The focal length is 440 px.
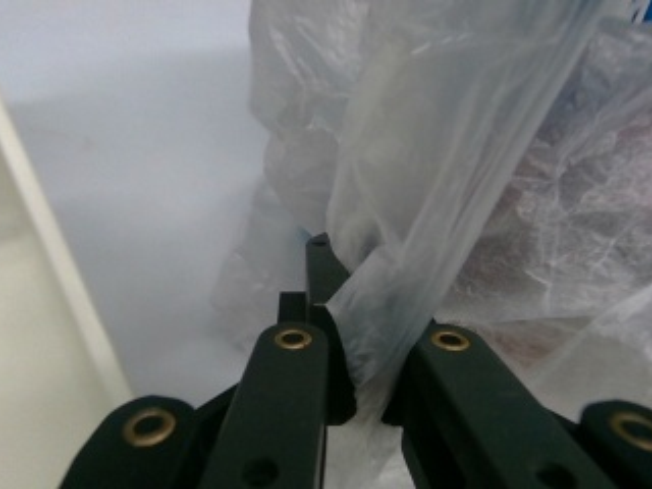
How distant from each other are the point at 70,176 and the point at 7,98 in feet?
0.17

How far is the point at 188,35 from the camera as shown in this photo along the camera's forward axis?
25.2 centimetres

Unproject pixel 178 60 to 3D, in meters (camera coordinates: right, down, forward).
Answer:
(-0.083, -0.103, 0.241)

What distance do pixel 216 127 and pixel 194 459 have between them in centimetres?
20.0

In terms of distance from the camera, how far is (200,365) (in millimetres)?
173

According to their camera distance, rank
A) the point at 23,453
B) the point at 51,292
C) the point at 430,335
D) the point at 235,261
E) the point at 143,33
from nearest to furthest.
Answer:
the point at 430,335, the point at 23,453, the point at 51,292, the point at 235,261, the point at 143,33

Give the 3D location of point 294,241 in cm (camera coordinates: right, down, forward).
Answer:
(-1.5, -0.2, 21.0)

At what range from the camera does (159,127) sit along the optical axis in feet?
0.71

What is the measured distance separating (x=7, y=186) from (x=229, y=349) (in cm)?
10.5

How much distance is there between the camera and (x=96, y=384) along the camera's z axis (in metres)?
0.16

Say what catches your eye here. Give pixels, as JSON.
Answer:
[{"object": "film", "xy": [400, 235]}]

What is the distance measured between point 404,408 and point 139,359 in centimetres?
12.5

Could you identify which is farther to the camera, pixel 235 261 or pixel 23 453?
pixel 235 261

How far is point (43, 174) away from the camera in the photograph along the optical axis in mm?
188

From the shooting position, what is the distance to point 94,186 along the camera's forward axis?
0.633ft

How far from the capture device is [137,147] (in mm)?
208

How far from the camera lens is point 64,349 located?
15.8 centimetres

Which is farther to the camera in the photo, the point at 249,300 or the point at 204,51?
the point at 204,51
